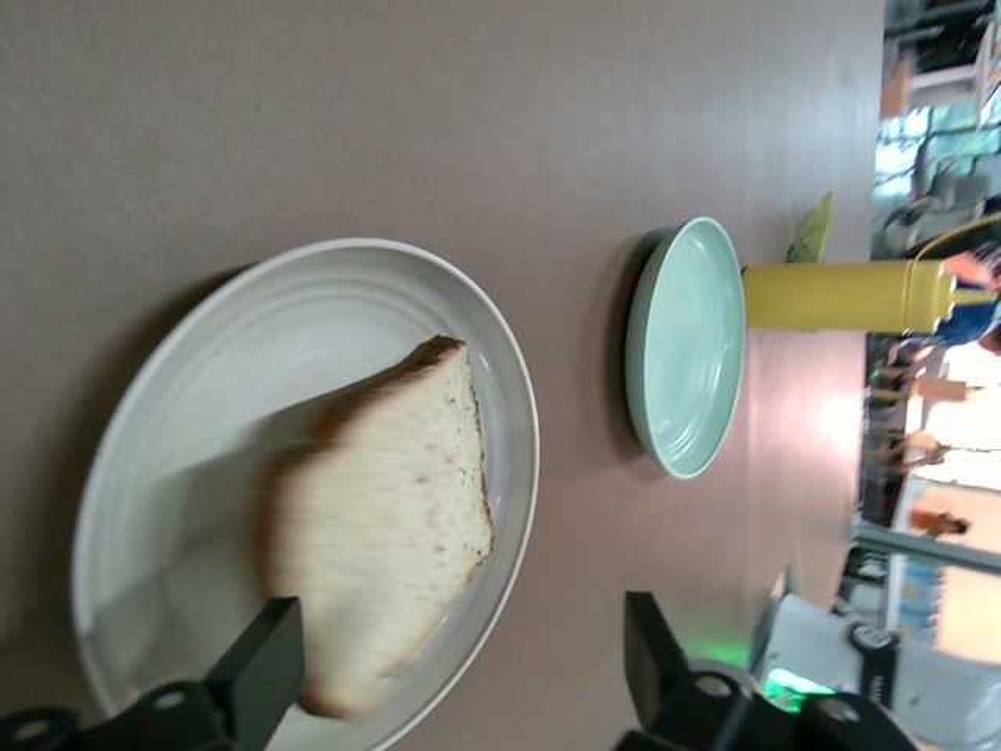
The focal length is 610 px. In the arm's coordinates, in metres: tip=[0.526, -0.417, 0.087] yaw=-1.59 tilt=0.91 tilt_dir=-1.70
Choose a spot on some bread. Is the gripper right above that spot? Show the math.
Bread: pixel (382, 531)
Spot straight below the gripper: (383, 575)
Gap right in the picture ≈ 0.002 m
Gap up in the picture ≈ 0.013 m
Picture right, in the arm's axes = (cos(yaw), sin(yaw)) = (cos(-1.59), sin(-1.59)) = (-0.019, -1.000)
Picture up, in the arm's axes = (-sin(yaw), cos(yaw)) = (1.000, -0.019)
Move = gap right × picture right + gap up × picture up = 0.002 × (-0.019, -1.000) + 0.013 × (1.000, -0.019) = (0.013, -0.002) m
Target = tip + move = (0.526, -0.417) + (0.013, -0.002) = (0.539, -0.419) m
Length of the move = √(0.013² + (-0.002)²) = 0.013 m
Lined up (within 0.02 m)? 0.013 < 0.02, so yes
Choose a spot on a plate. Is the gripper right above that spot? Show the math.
Plate: pixel (188, 406)
Spot straight below the gripper: (383, 575)
Gap right in the picture ≈ -0.028 m
Gap up in the picture ≈ 0.050 m
Picture right, in the arm's axes = (cos(yaw), sin(yaw)) = (cos(-1.59), sin(-1.59)) = (-0.019, -1.000)
Picture up, in the arm's axes = (-sin(yaw), cos(yaw)) = (1.000, -0.019)
Move = gap right × picture right + gap up × picture up = -0.028 × (-0.019, -1.000) + 0.050 × (1.000, -0.019) = (0.051, 0.027) m
Target = tip + move = (0.526, -0.417) + (0.051, 0.027) = (0.577, -0.390) m
Length of the move = √(0.051² + 0.027²) = 0.058 m
Lined up (within 0.02 m)? 0.058 ≥ 0.02, so no
